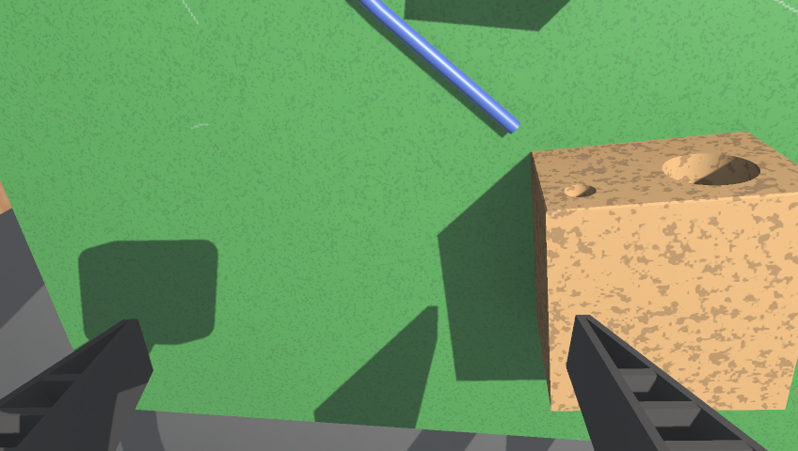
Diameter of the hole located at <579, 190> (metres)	0.008
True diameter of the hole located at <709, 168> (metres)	0.023
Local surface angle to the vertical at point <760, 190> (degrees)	1
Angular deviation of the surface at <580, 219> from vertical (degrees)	90
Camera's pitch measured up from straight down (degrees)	28
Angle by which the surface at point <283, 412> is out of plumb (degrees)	90
